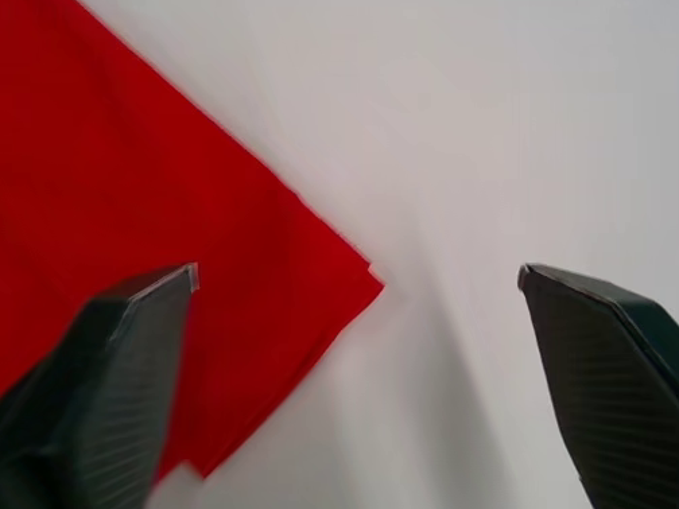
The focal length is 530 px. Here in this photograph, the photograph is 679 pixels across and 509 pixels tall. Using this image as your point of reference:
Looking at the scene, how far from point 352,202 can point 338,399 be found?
0.056 metres

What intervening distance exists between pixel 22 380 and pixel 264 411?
7.7 centimetres

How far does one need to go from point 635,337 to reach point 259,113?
13.5 centimetres

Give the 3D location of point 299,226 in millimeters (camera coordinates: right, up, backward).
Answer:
(-11, 8, -149)

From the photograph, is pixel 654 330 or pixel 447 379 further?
pixel 447 379

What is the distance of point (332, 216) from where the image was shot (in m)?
0.155

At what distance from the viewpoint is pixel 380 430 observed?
13.0 cm

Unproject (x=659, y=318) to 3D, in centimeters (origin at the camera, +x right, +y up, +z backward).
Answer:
(4.1, -0.8, -6.9)

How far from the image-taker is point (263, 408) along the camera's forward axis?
13.2 centimetres

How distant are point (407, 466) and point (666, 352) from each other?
77mm

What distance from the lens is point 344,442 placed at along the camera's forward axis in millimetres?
129

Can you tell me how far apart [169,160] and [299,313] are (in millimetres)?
64

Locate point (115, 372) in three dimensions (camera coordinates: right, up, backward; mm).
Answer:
(-27, -14, -63)

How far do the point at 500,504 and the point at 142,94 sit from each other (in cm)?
15.7

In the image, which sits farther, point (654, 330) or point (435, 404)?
point (435, 404)

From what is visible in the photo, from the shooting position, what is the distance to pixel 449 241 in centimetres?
15.1

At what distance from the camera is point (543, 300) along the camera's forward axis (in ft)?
0.316

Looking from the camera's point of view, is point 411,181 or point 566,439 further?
point 411,181

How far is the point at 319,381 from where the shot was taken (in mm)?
135

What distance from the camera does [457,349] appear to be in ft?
0.454

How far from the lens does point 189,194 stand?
155 millimetres
